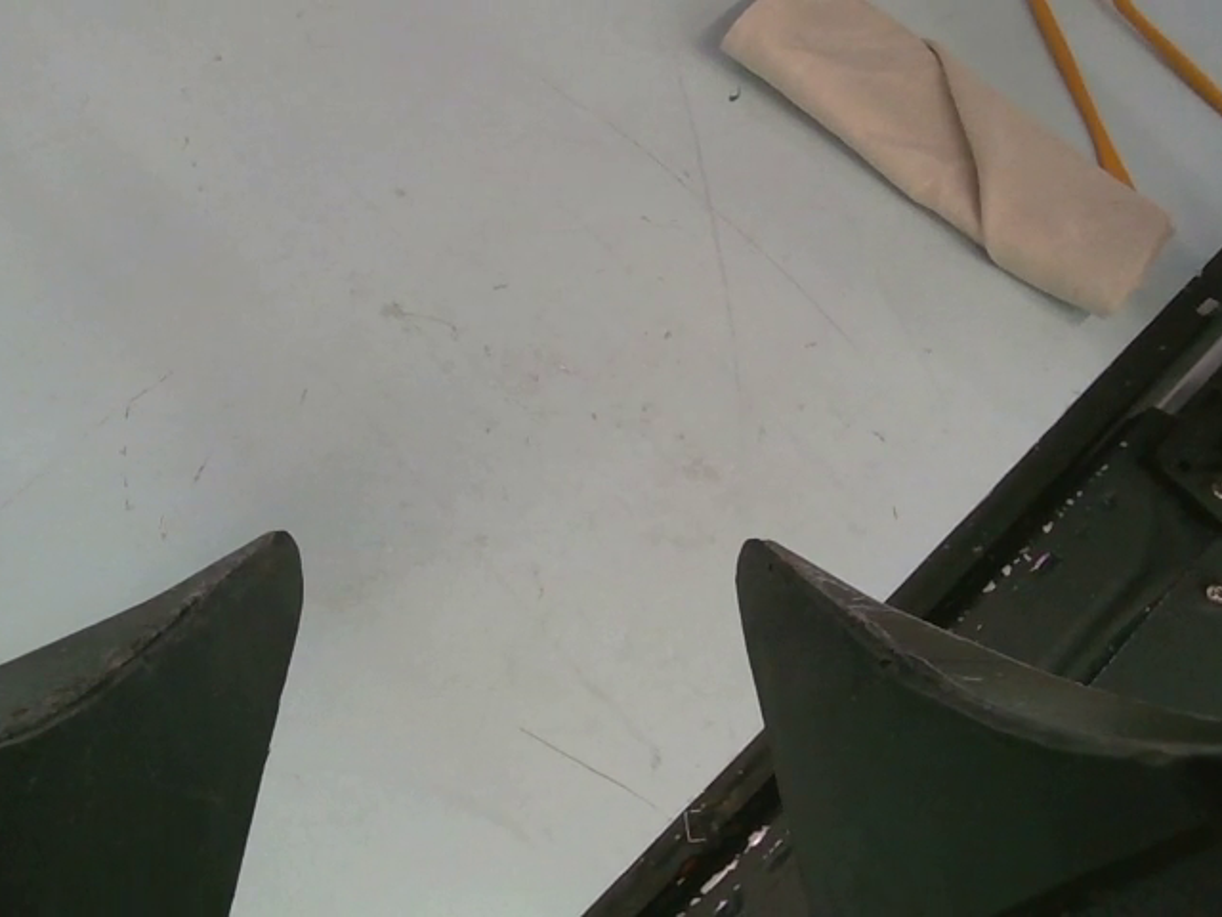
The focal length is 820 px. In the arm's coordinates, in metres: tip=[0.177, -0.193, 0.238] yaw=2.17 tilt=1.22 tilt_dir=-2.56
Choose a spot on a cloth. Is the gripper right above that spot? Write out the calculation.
Cloth: at (1066, 228)
Where the gripper would land: (484, 671)
Error right in the picture ≈ 0.305 m
Error up in the picture ≈ 0.227 m
Picture right, in the arm's axes = (cos(yaw), sin(yaw)) = (cos(2.17), sin(2.17)) = (-0.564, 0.826)
Picture up, in the arm's axes = (-sin(yaw), cos(yaw)) = (-0.826, -0.564)
Move = error right × picture right + error up × picture up = 0.305 × (-0.564, 0.826) + 0.227 × (-0.826, -0.564) = (-0.360, 0.124) m
Goal = tip + move = (0.177, -0.193) + (-0.360, 0.124) = (-0.183, -0.069) m
Distance to move = √((-0.360)² + 0.124²) = 0.381 m
Lined up (within 0.02 m)? 0.381 ≥ 0.02, so no
